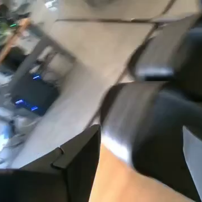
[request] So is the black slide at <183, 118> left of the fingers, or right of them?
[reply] I'd say right.
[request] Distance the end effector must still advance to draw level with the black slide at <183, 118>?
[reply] Close to 69mm.
